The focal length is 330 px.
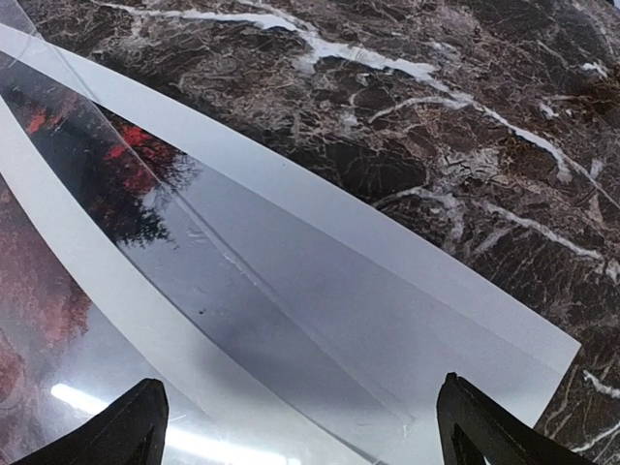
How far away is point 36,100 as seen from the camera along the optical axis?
128 millimetres

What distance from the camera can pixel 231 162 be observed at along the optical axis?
124mm

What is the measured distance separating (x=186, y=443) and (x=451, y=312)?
120 mm

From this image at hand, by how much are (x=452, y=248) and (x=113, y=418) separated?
12.9 centimetres

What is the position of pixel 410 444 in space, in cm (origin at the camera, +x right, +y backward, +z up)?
(4.5, -11.3, -8.7)

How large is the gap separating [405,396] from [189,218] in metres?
0.110

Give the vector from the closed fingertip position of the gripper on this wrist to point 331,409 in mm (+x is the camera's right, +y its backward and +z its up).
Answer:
(11, -22, -16)

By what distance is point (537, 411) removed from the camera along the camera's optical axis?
11.0 centimetres

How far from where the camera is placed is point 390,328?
120 mm

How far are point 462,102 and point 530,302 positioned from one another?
0.310ft

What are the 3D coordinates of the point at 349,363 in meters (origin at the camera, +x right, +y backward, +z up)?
(0.018, -0.118, -0.049)

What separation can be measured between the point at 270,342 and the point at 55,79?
16.9 centimetres

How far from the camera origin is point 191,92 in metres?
0.129

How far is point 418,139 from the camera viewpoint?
5.01 inches

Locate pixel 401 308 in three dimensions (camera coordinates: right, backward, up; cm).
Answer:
(3.8, -12.1, -2.9)

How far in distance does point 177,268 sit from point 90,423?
0.220ft

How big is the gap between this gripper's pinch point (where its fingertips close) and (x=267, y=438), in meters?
0.037

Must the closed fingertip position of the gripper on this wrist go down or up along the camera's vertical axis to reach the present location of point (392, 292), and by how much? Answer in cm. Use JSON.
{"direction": "up", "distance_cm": 3.0}

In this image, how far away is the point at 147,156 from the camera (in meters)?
0.123

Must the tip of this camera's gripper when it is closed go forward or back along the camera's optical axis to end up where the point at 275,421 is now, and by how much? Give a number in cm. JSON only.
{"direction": "forward", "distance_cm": 2.1}

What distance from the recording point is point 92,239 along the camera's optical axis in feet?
0.390

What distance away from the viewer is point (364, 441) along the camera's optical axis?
0.114m
